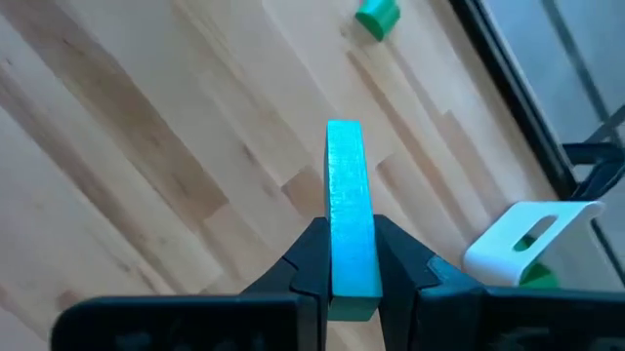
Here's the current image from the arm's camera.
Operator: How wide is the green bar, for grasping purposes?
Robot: 0.6 inches
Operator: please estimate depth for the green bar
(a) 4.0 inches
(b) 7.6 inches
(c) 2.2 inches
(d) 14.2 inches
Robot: a
